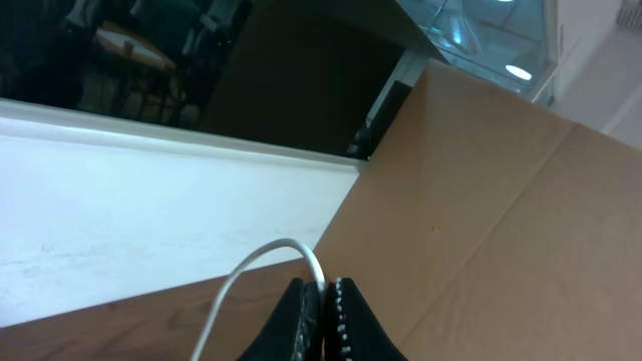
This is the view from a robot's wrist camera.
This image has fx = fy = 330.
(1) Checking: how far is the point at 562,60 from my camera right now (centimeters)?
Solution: 209.1 cm
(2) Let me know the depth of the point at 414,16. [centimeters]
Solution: 103.9 cm
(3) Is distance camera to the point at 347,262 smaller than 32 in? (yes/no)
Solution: no
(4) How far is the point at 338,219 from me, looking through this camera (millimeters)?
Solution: 1125 mm
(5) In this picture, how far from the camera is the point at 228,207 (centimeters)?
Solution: 74.6 cm
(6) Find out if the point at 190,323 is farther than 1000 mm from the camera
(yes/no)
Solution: no
